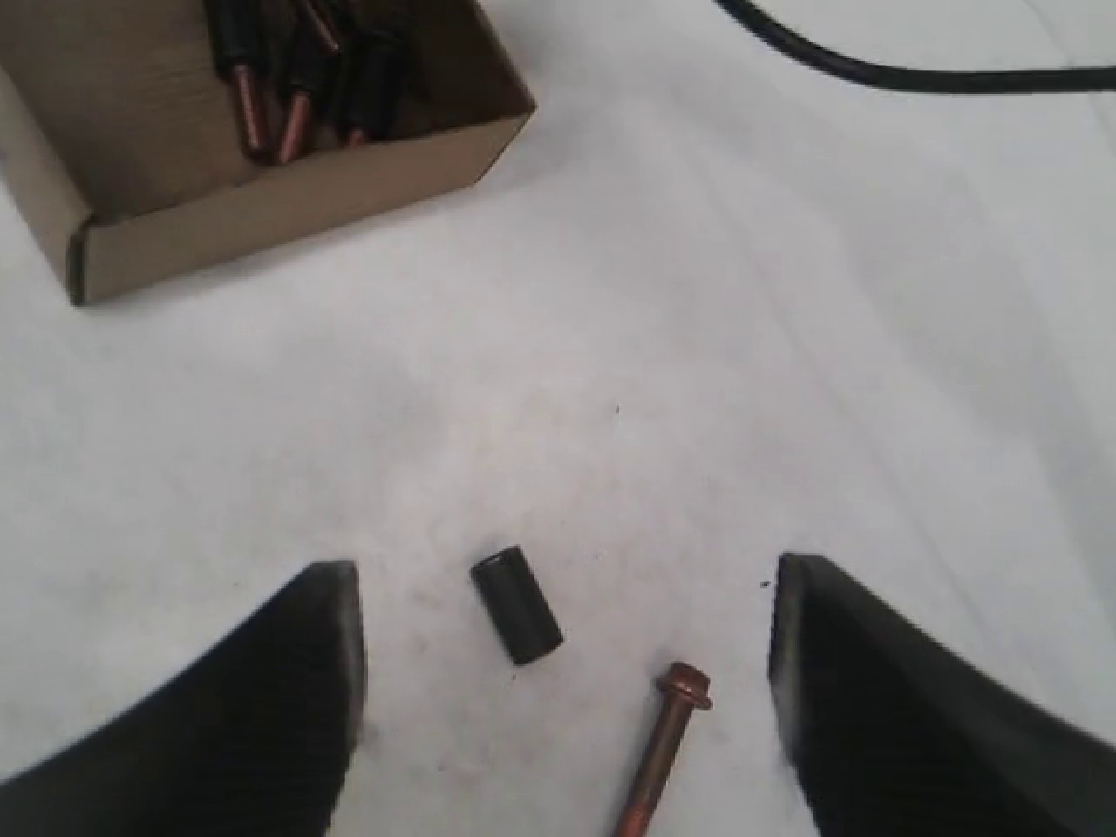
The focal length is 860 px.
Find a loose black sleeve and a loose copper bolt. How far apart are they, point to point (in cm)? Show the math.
Loose black sleeve: at (518, 604), depth ≈ 27.1 cm
Loose copper bolt: at (661, 755), depth ≈ 28.4 cm
Offset across the image ≈ 7.0 cm
Depth offset = 28.4 − 27.1 = 1.3 cm
Total distance = √(offset across the image² + depth offset²) = √(7.0² + 1.3²) = 7.1 cm
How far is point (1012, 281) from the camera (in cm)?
49.2
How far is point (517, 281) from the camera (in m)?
0.333
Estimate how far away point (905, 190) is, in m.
0.476
